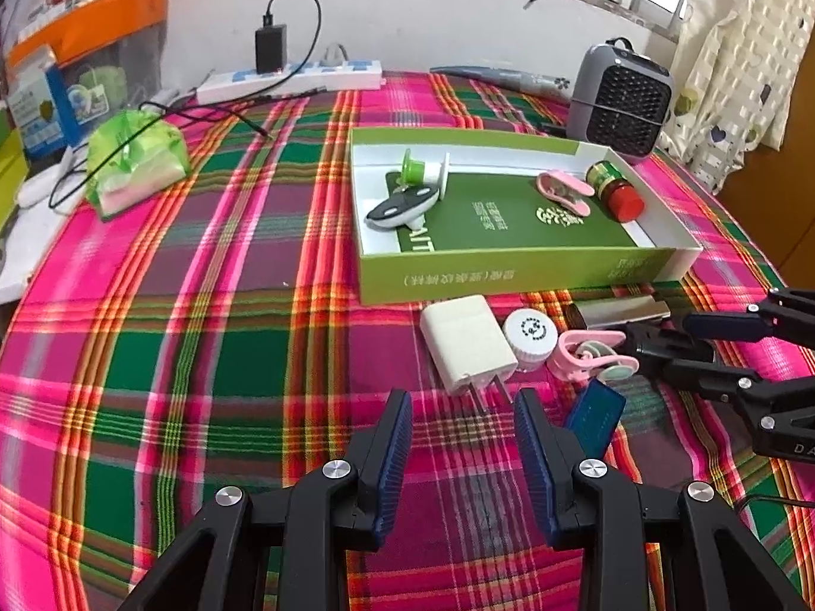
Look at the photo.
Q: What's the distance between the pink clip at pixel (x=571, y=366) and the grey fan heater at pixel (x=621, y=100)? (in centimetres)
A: 30.6
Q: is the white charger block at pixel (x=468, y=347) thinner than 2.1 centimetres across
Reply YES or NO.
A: NO
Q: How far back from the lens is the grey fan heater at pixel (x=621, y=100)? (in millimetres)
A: 313
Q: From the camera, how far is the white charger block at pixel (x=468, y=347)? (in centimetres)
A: 15.8
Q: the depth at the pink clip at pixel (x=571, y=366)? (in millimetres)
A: 165
